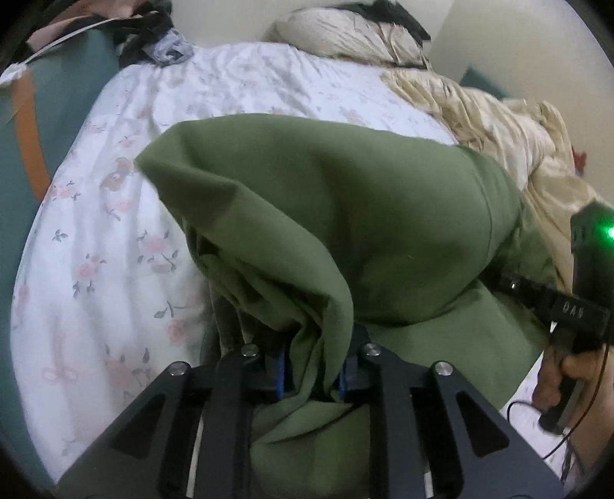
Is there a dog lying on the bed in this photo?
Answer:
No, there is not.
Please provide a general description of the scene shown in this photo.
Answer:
A black gripper is holding a bunched olive green cloth item above a bed covered with a white floral sheet. A hand holding a black device with a green light is visible at the right, and further fabrics lie toward the back of the bed.
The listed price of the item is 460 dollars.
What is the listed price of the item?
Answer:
The listed price of the item is 460 dollars.
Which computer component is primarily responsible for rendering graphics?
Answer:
The graphics processing unit (GPU).
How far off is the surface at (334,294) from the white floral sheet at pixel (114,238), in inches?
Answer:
Approximately 8.5 inches
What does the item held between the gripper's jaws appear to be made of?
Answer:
It appears to be made of soft woven fabric.
